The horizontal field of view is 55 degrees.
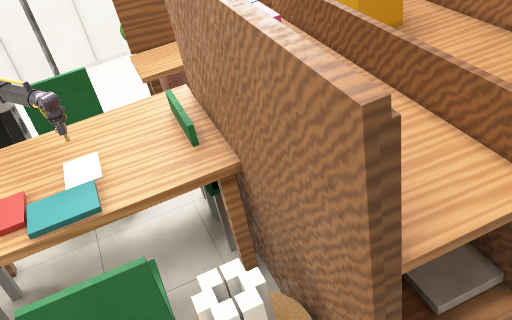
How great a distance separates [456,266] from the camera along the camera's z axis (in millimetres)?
1585

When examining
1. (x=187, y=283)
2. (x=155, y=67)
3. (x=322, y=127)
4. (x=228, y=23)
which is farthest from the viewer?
(x=155, y=67)

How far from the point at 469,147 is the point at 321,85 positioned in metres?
0.664

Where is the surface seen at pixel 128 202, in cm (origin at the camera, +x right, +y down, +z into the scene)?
(-50.3, 16.8, 193.2)

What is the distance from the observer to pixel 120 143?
2304 mm

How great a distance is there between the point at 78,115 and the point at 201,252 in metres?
1.137

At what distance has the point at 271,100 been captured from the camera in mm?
1303

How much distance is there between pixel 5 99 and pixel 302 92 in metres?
1.669

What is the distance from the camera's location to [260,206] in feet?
6.509

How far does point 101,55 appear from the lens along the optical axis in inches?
197.68

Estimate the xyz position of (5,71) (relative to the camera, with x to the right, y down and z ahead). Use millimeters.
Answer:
(-2424, -857, 4745)

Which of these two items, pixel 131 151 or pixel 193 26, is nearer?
pixel 193 26

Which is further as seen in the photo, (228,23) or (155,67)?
(155,67)

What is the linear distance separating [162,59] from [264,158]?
6.742ft

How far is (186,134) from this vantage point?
223.4 centimetres

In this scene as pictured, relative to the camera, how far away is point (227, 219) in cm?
248.2

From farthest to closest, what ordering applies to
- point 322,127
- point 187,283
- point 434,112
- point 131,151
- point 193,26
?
point 187,283
point 131,151
point 193,26
point 434,112
point 322,127

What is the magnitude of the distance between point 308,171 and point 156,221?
6.123 feet

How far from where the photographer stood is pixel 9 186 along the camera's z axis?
2.179 m

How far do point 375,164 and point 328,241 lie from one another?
0.435 metres

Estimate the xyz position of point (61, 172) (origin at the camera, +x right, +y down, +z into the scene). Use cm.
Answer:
(-87.1, 5.6, 219.4)

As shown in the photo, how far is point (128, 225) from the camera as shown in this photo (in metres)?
2.937

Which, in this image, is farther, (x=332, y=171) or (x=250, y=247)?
(x=250, y=247)
